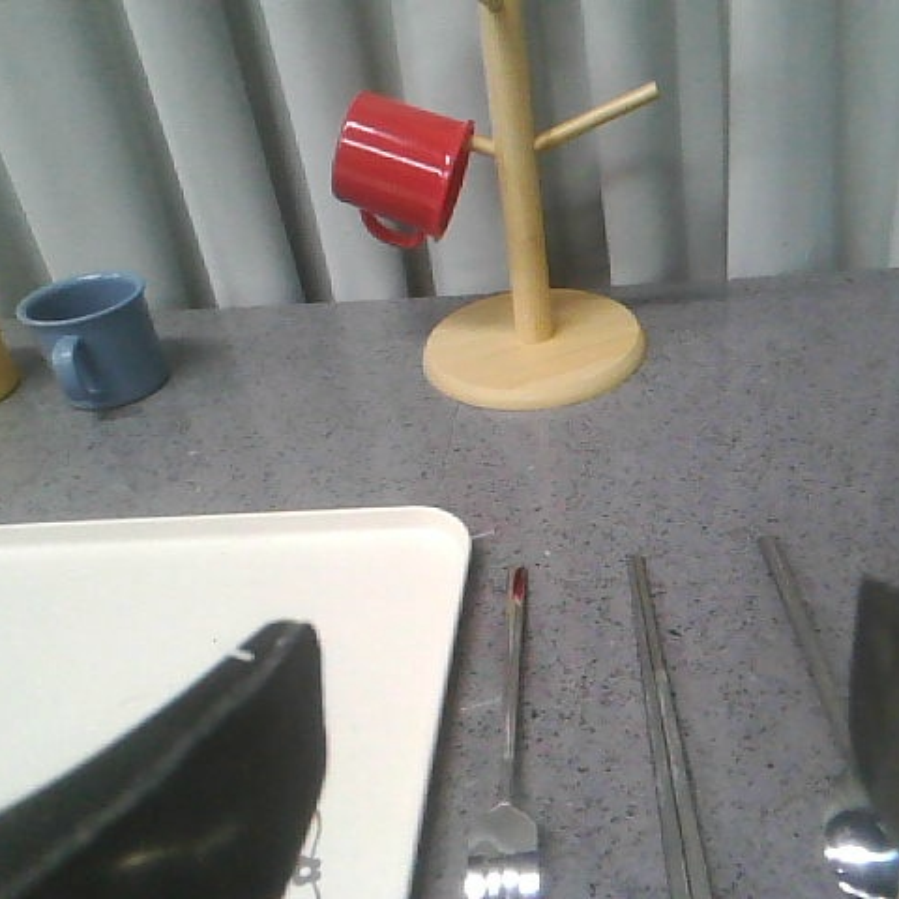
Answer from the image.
Annotating this image, I draw a line starting at the red mug and ending at the gripper. Does it head right or left?

right

A puck slides from the tray at [107, 617] horizontally toward the right border of the image. Will it go over the image's central vertical line?

yes

During a left-to-right gripper sweep in the camera's view, is the red mug reached before or after the gripper's present spot?

before

